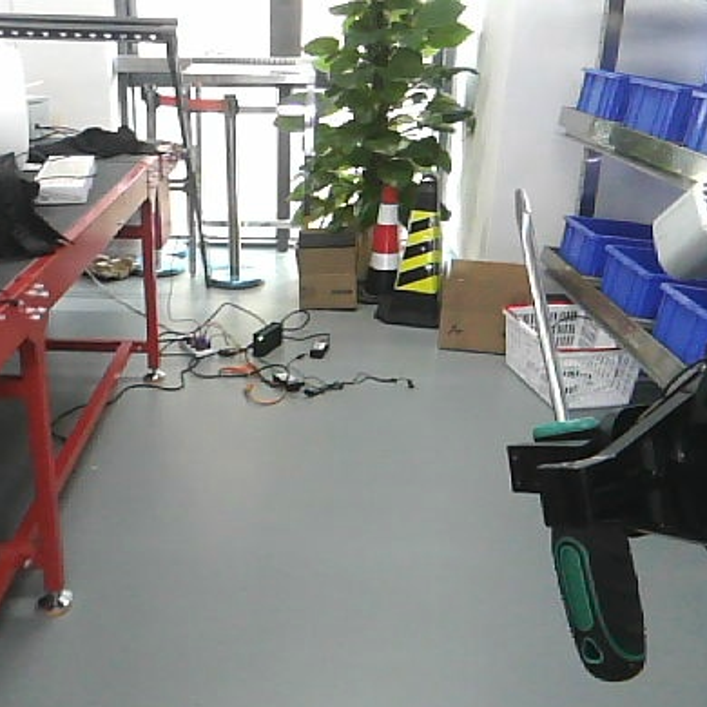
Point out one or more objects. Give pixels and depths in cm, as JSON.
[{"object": "white plastic basket", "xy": [595, 368], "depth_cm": 311.4}]
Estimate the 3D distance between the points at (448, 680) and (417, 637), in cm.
16.1
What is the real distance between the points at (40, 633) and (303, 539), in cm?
70.3
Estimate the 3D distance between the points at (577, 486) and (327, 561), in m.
2.017
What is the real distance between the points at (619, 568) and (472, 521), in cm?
206.9
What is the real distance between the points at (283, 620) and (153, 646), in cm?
29.9
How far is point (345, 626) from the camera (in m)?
2.037
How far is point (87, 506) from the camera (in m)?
2.438
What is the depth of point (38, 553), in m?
2.011
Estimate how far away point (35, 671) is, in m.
1.882
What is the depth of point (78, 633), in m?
2.000
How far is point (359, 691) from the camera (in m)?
1.849
